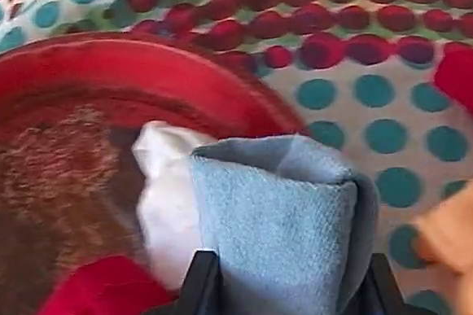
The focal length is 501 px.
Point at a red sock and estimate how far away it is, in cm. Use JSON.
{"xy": [89, 307], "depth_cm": 17.4}
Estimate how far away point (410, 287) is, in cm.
21.7
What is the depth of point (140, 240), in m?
0.243
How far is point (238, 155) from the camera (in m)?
0.120
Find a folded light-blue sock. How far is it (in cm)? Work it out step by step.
Pixel: (281, 270)
Edge pixels: (221, 276), (371, 257)
Apparent size = √((371 − 221)² + (276 − 257)²) = 151 px
Actual size ≈ 3.2 cm
Depth = focal length × actual size ÷ apparent size = 501 × 3.2 ÷ 151 = 10.6 cm
